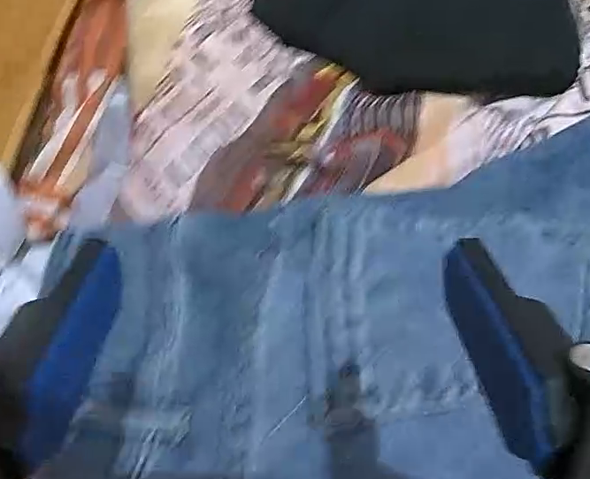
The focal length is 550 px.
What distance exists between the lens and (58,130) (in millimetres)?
397

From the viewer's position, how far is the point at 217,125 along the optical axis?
314 millimetres

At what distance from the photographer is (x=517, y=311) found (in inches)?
3.26

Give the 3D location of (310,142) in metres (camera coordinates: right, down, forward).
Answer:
(0.010, -0.061, 0.338)

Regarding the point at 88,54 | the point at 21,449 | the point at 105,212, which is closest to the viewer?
the point at 21,449

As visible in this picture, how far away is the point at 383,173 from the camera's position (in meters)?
0.34

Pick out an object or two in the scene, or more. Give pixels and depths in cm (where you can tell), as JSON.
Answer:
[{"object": "black garment", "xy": [415, 5], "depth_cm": 40.6}, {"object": "blue jeans", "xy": [400, 310]}]

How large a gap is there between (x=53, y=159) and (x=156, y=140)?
13.0 centimetres

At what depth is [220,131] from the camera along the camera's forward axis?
314 millimetres

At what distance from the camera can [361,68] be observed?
0.38 meters

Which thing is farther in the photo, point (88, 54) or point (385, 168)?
point (88, 54)

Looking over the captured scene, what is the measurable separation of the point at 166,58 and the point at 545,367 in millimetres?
320

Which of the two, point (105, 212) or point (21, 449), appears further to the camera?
point (105, 212)

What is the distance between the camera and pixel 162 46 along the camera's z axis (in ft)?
1.11

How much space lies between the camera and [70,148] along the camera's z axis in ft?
1.30

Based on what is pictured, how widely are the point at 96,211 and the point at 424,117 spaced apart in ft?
0.75

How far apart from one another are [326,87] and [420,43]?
0.09 meters

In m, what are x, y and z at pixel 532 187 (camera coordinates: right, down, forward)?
(0.124, -0.022, 0.265)
